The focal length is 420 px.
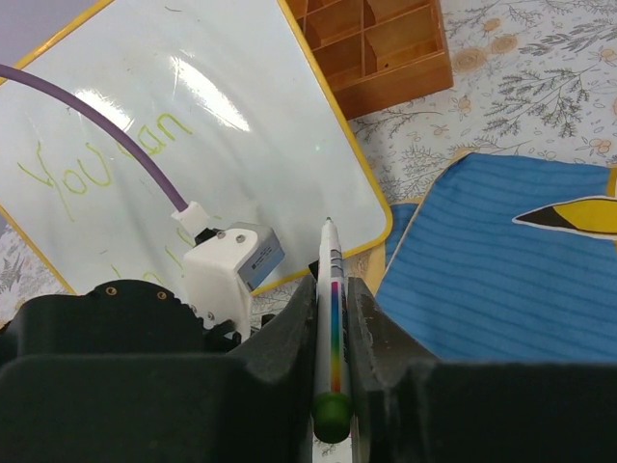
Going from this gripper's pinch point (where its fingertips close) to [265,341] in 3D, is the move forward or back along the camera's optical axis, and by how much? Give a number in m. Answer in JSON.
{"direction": "back", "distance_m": 0.061}

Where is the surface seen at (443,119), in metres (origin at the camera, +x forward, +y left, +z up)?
(0.439, -0.145, 0.120)

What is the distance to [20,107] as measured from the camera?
37.9cm

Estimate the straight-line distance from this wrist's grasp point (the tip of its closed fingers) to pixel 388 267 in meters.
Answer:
0.220

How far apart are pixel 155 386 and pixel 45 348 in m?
0.146

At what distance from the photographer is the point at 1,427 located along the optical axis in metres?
0.031

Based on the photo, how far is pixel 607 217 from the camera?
0.963 feet

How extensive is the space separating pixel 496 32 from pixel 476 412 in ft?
1.747

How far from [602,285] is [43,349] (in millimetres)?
336

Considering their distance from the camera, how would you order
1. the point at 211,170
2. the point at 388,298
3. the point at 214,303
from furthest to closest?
the point at 211,170
the point at 388,298
the point at 214,303

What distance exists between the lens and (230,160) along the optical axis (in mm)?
366

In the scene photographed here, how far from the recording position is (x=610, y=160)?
0.335 meters

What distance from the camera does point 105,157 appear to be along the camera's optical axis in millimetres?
385

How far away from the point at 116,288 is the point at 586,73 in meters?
0.439

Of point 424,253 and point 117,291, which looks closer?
point 117,291

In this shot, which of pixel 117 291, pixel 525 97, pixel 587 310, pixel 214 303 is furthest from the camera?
pixel 525 97

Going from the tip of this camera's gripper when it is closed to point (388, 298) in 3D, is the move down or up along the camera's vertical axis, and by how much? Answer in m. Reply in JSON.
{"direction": "down", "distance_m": 0.037}

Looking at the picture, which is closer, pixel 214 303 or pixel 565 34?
pixel 214 303

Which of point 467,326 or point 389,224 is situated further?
point 389,224

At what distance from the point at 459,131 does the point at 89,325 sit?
0.379 meters

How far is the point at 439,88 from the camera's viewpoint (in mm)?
457

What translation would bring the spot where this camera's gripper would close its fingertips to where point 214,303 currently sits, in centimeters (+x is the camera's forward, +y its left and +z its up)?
(11.7, 6.8, -2.5)

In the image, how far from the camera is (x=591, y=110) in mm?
363

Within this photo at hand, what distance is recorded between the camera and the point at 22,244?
0.753 meters

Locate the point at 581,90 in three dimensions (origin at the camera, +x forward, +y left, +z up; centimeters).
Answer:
(37.7, -26.0, 13.4)

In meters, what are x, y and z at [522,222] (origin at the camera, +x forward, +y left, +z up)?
(0.329, -0.175, 0.007)

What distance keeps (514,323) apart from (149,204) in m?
0.330
